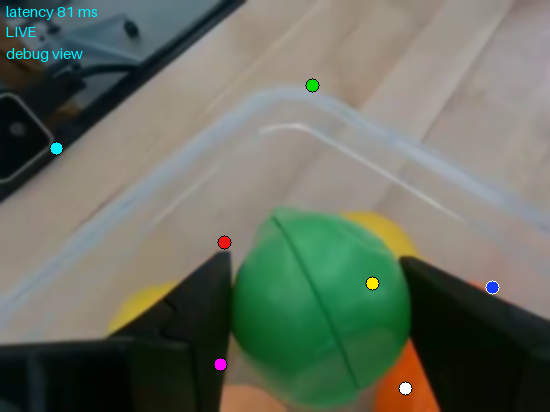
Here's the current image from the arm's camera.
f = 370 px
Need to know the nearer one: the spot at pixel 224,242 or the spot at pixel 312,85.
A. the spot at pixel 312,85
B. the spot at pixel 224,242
B.
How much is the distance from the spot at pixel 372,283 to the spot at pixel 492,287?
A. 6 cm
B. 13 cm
B.
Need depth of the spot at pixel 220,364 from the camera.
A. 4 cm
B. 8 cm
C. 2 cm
B.
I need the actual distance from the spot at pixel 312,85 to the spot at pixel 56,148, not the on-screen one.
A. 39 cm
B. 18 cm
B.
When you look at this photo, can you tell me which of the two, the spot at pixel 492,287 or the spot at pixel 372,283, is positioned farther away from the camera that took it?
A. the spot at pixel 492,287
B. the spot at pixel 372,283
A.
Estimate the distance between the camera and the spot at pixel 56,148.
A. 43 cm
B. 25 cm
B.
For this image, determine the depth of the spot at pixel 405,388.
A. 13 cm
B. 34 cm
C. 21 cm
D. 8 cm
A.
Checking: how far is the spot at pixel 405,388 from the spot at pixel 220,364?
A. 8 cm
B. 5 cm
A.
